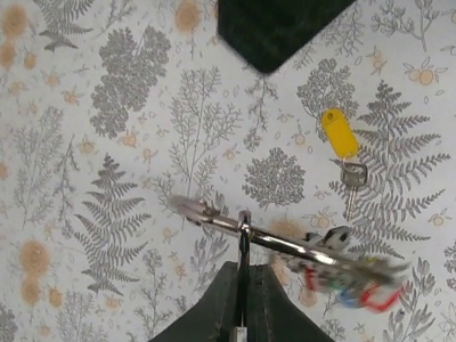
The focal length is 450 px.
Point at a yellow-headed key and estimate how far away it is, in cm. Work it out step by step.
Location: (336, 127)
Edge pixels: (328, 109), (351, 156)
Size in the image = sqrt((351 - 328)^2 + (156 - 109)^2) = 52 px
True size ≈ 4.9 cm
Distance = focal length * true size / size in the image = 450 * 4.9 / 52 = 42.4 cm
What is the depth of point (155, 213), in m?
0.475
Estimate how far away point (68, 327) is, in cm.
51.9
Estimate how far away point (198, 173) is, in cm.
45.7
